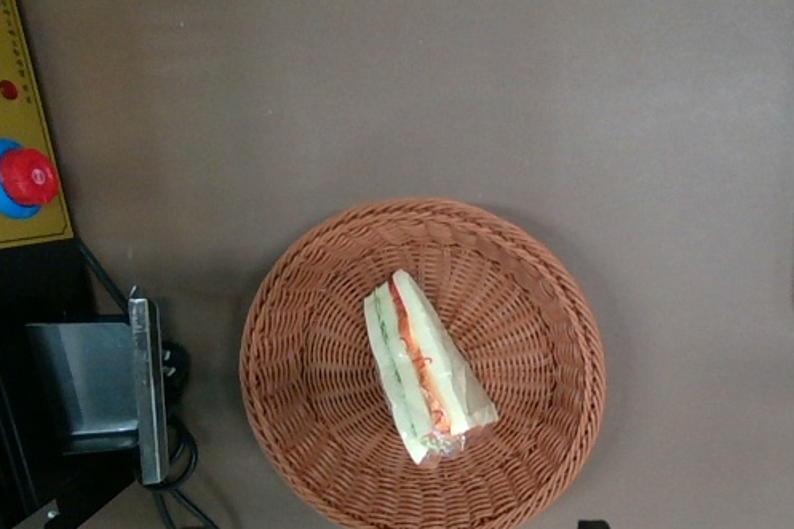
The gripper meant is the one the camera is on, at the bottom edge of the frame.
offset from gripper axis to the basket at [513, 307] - 4.1 cm to the right; 0.6 cm up
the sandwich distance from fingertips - 26.6 cm
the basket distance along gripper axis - 35.7 cm
